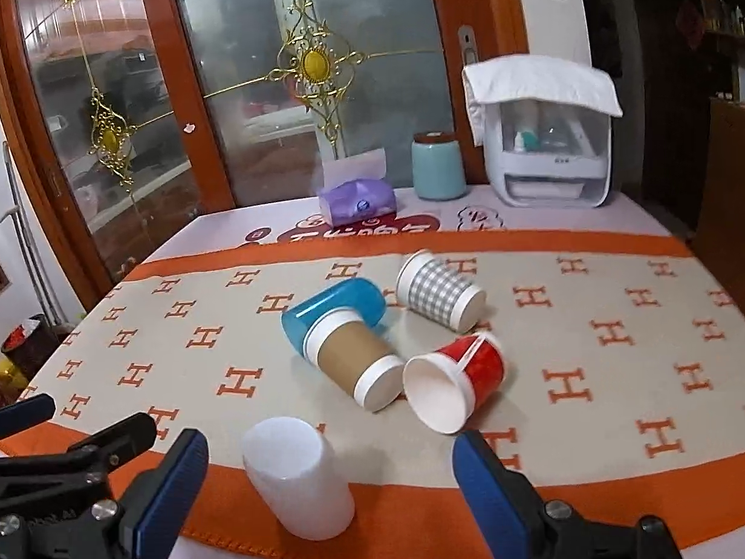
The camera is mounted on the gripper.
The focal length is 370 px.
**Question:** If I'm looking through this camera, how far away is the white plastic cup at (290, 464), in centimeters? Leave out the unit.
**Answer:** 21.0

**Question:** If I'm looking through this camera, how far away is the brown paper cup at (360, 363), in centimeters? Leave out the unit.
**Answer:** 31.8

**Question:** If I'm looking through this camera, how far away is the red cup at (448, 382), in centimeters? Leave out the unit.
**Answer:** 28.5

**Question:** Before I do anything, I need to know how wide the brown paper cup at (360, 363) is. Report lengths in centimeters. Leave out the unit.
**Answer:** 5.7

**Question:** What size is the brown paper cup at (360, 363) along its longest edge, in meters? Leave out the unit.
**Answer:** 0.101

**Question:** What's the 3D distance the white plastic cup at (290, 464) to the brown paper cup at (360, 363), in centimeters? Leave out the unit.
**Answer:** 12.9

